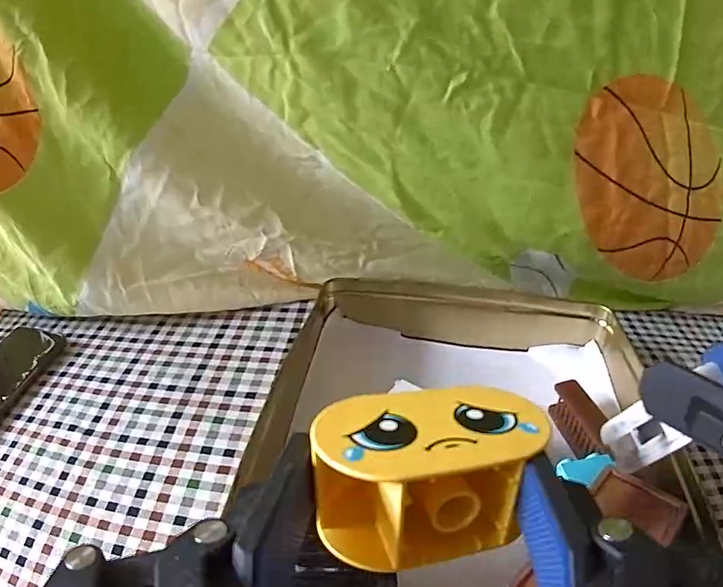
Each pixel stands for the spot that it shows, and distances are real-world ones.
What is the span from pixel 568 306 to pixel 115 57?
356mm

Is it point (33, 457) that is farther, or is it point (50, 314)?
point (50, 314)

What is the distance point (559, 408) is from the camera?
0.788ft

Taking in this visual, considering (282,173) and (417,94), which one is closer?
(417,94)

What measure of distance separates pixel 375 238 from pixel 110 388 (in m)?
0.219

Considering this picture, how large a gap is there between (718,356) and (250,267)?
300mm

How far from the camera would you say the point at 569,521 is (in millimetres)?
74

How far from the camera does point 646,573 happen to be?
5.4cm

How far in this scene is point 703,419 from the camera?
0.318 ft

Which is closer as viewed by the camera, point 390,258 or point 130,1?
point 130,1

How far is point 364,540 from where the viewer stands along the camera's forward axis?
0.101 m

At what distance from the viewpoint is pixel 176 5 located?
0.228 meters

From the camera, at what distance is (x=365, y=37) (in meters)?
0.238

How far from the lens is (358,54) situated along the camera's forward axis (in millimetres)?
244

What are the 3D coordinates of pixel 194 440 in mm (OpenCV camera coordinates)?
(-98, 82, 241)

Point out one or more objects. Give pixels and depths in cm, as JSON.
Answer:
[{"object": "metal tin", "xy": [469, 307], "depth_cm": 30.3}, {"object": "checked worktop", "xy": [112, 415], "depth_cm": 25.3}, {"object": "yellow crying-face block", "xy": [428, 474], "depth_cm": 9.1}]

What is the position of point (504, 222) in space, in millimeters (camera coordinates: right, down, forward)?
(99, -51, 305)

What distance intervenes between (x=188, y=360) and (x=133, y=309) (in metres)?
0.070
